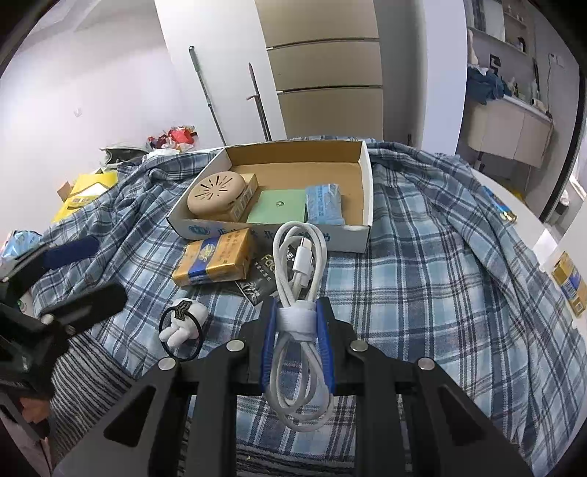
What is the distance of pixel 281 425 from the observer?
130 mm

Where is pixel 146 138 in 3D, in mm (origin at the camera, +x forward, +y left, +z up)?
(2324, 1963, 1435)

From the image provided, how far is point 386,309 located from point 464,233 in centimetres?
12.2

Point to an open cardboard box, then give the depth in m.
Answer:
[368,198], 0.223 m

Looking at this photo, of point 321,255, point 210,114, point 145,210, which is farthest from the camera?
point 210,114

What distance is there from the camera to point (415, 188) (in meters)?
0.271

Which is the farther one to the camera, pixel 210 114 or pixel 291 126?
pixel 210 114

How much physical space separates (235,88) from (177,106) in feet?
6.445

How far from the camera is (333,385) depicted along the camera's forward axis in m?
0.062

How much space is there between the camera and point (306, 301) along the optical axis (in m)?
0.113

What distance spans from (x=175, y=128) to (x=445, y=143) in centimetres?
327.8

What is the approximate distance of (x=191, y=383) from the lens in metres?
0.061

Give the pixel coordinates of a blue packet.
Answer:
(325, 207)

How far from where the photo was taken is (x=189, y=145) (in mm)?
2574

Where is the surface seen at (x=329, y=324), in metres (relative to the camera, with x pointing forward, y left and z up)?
(0.092, -0.016, -0.034)

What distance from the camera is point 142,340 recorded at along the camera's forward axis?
188 millimetres

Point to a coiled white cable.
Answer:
(299, 264)

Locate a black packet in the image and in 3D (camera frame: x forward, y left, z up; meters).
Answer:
(261,279), at (0.196, 0.028, -0.030)

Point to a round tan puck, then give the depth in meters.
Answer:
(215, 197), 0.257 meters

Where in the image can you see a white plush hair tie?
(182, 326)

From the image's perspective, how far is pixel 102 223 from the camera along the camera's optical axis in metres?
0.329

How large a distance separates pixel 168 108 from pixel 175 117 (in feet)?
0.657

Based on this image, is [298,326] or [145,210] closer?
[298,326]
